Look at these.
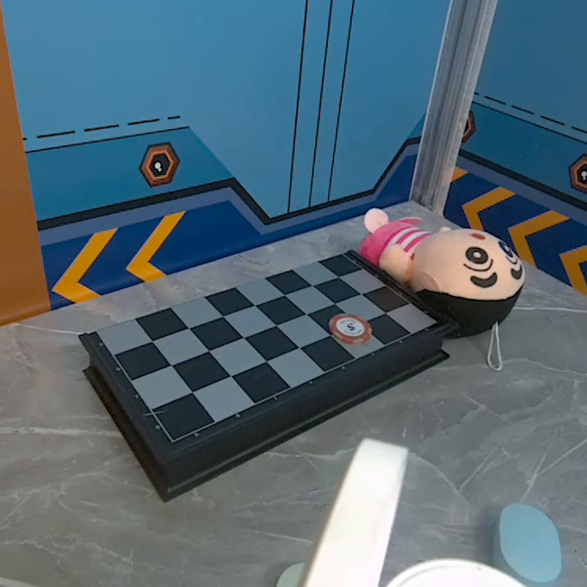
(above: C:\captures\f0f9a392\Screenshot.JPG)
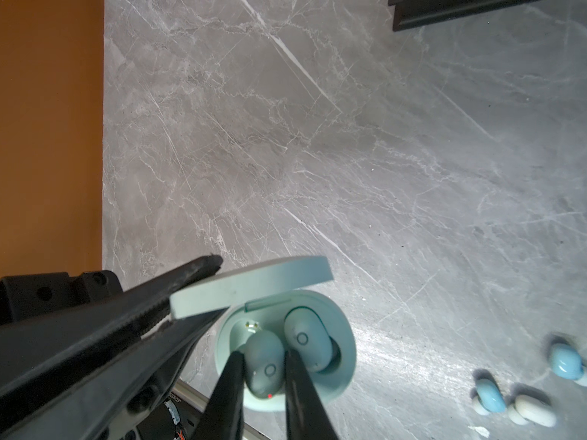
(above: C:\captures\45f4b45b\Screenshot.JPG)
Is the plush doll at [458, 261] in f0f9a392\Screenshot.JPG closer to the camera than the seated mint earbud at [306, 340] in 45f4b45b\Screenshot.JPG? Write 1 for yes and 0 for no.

0

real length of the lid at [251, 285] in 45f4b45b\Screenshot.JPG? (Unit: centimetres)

5 centimeters

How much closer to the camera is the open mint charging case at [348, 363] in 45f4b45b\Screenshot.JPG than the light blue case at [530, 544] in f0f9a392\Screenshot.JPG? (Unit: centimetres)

30 centimeters

